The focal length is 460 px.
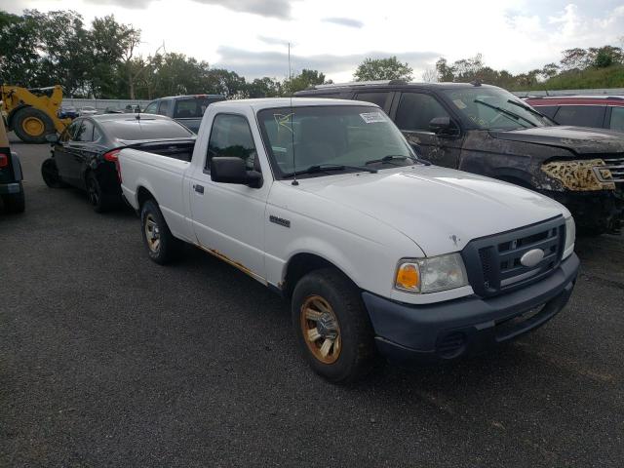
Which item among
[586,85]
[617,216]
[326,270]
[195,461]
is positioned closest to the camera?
[195,461]

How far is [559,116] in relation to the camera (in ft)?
26.9

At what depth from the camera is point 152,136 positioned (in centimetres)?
758

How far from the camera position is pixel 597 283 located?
15.4 ft

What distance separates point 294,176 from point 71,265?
351 centimetres

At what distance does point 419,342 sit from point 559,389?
50.2 inches

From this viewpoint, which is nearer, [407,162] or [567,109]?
[407,162]

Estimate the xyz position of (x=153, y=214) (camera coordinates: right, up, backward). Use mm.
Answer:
(-1784, 214, -5172)

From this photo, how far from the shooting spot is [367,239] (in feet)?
8.52

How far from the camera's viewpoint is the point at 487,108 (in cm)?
601

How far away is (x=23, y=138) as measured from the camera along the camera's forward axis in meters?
18.8

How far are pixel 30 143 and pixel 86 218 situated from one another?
1479cm

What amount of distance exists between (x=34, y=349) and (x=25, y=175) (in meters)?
10.0

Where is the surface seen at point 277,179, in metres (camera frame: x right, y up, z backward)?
(-0.25, 0.39, -3.34)

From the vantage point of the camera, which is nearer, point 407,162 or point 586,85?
point 407,162

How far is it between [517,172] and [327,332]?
3.27m

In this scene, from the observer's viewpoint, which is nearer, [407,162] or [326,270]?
[326,270]

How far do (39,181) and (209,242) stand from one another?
8.82 metres

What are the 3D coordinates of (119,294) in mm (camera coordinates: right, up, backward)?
(-1934, -612, -4613)

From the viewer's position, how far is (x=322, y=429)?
2693 mm

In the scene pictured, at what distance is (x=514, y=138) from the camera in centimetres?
522

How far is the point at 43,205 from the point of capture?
8.51m

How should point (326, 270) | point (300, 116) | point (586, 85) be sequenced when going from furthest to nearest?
point (586, 85), point (300, 116), point (326, 270)
